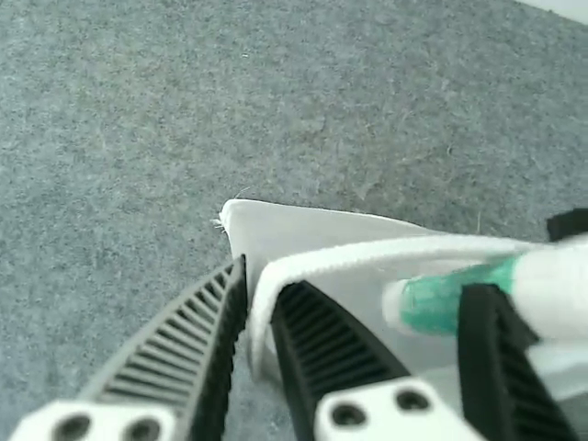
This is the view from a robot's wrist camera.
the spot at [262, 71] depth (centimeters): 30.7
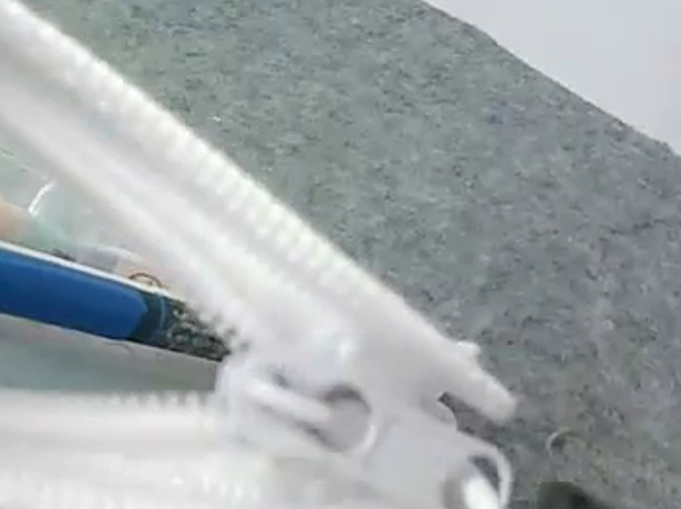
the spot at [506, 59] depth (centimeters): 41.2
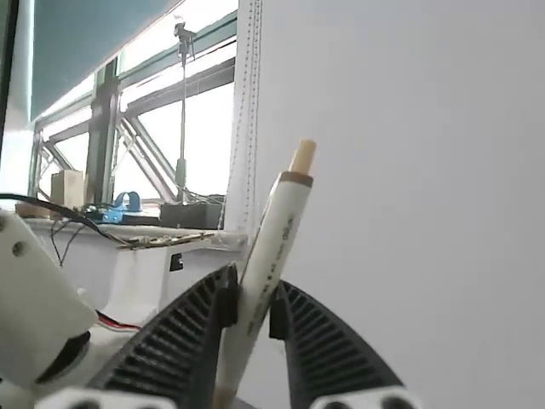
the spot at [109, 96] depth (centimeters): 159.6
